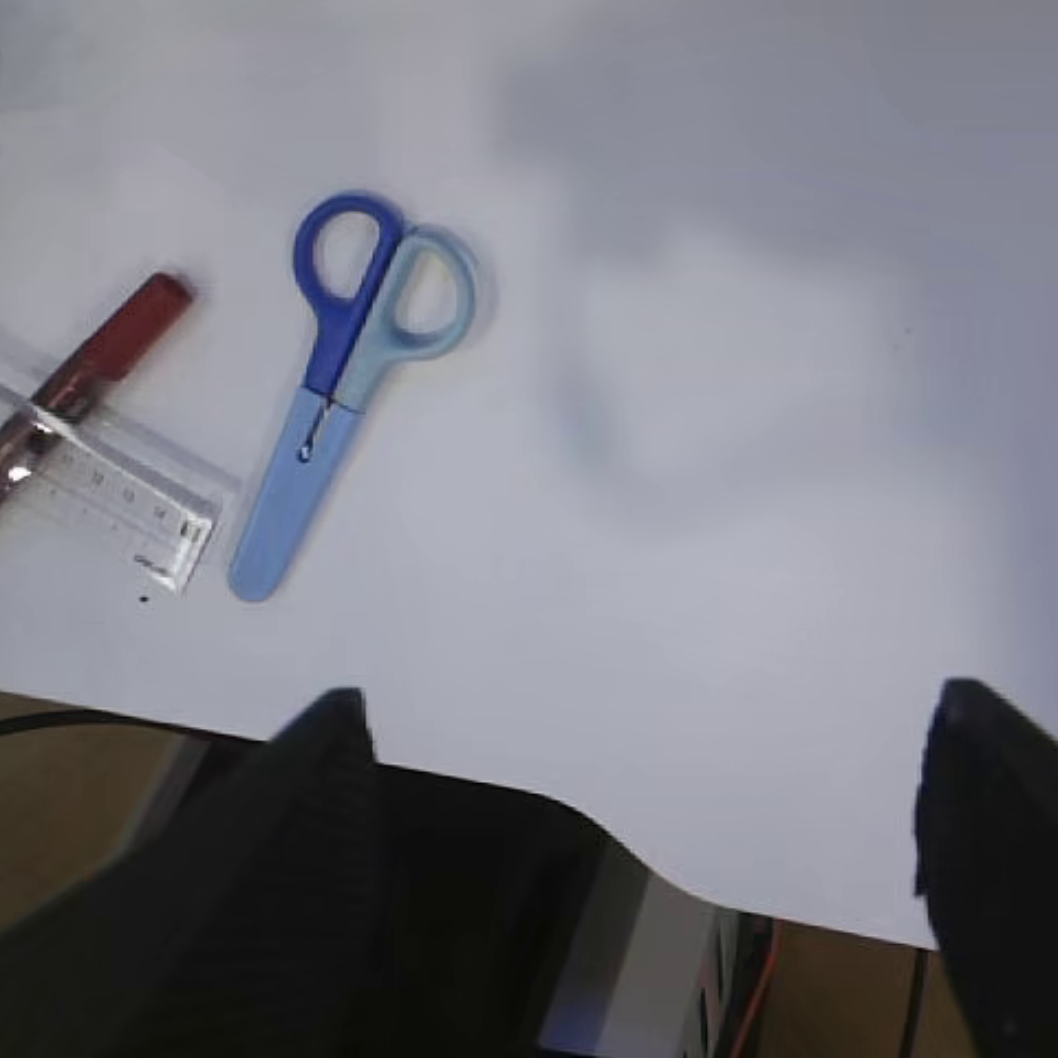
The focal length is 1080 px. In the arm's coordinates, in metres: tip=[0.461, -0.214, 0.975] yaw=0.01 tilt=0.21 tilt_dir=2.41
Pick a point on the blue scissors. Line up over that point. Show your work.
Blue scissors: pixel (362, 340)
Spot straight below the gripper: (733, 397)
Offset right in the picture: about -0.101 m
Offset up in the picture: about 0.014 m
Picture right, in the arm's axes = (cos(yaw), sin(yaw)) = (cos(0.01), sin(0.01)) = (1.000, 0.010)
Picture up, in the arm's axes = (-sin(yaw), cos(yaw)) = (-0.010, 1.000)
Move = offset right * picture right + offset up * picture up = -0.101 * (1.000, 0.010) + 0.014 * (-0.010, 1.000) = (-0.101, 0.013) m
Target = tip + move = (0.461, -0.214) + (-0.101, 0.013) = (0.360, -0.201) m
Distance to move = sqrt((-0.101)^2 + 0.013^2) = 0.102 m
Lined up to begin with (within 0.02 m)? 0.102 >= 0.02, so no
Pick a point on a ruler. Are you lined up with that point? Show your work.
Ruler: pixel (126, 490)
Spot straight below the gripper: (733, 397)
Offset right in the picture: about -0.177 m
Offset up in the picture: about -0.032 m
Picture right, in the arm's axes = (cos(yaw), sin(yaw)) = (cos(0.01), sin(0.01)) = (1.000, 0.010)
Picture up, in the arm's axes = (-sin(yaw), cos(yaw)) = (-0.010, 1.000)
Move = offset right * picture right + offset up * picture up = -0.177 * (1.000, 0.010) + (-0.032) * (-0.010, 1.000) = (-0.177, -0.034) m
Target = tip + move = (0.461, -0.214) + (-0.177, -0.034) = (0.284, -0.248) m
Distance to move = sqrt((-0.177)^2 + (-0.034)^2) = 0.180 m
Lined up (within 0.02 m)? 0.180 >= 0.02, so no
